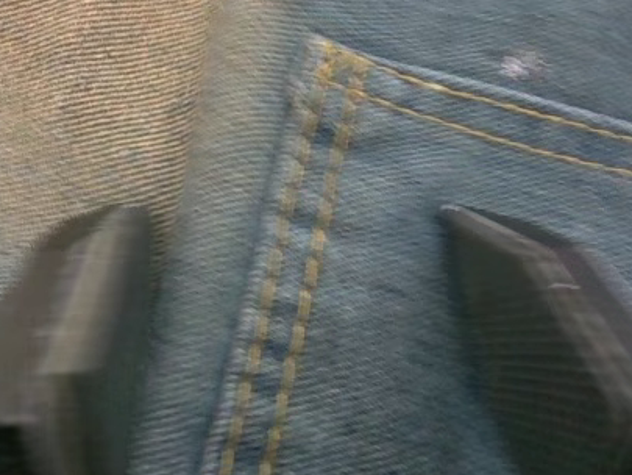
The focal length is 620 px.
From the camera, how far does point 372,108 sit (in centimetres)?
10.3

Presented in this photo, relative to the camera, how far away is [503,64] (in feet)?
0.36

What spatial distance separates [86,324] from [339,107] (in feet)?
0.18

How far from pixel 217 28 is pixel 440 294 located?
58mm

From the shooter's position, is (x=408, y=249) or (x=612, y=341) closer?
(x=612, y=341)

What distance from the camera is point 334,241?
0.09 metres

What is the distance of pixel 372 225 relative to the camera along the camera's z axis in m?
0.10

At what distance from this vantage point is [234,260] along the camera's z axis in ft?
0.30

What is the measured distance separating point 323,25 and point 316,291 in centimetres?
4.7

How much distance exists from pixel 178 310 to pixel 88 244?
2.0 centimetres

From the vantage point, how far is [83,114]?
0.328 ft

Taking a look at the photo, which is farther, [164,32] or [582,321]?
[164,32]

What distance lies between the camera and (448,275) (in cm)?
9.6

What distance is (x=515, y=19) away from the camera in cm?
11.1

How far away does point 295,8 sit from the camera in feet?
0.35

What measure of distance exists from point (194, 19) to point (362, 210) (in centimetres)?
4.5

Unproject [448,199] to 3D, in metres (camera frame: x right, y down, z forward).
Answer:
(0.021, -0.006, 0.100)

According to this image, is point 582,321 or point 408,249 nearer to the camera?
point 582,321

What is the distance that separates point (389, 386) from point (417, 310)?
0.039ft

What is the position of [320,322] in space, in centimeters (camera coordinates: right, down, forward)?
(0.0, 1.2, 9.1)

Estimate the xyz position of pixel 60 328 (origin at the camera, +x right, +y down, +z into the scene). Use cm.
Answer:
(-2.6, 0.9, 6.1)
